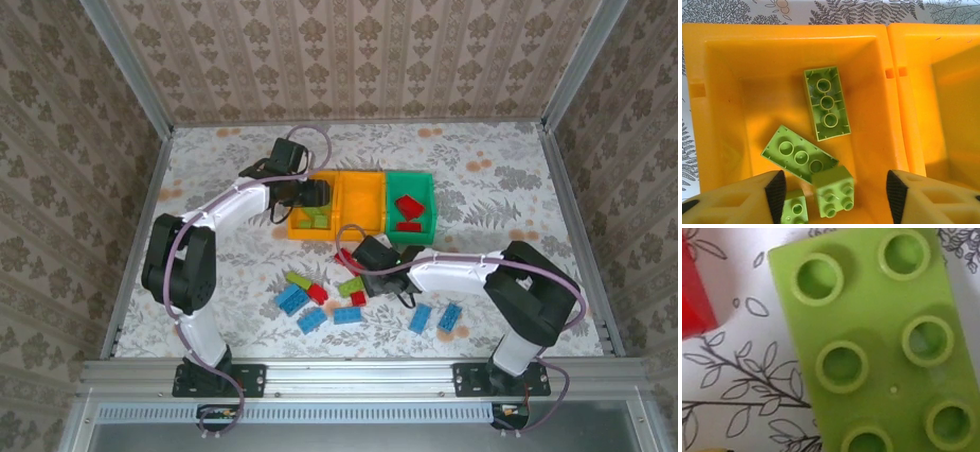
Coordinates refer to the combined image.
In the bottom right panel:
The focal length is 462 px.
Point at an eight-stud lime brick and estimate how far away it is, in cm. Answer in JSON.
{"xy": [886, 381], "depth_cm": 8.6}
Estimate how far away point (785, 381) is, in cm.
9.5
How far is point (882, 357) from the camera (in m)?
0.086
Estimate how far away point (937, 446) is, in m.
0.088
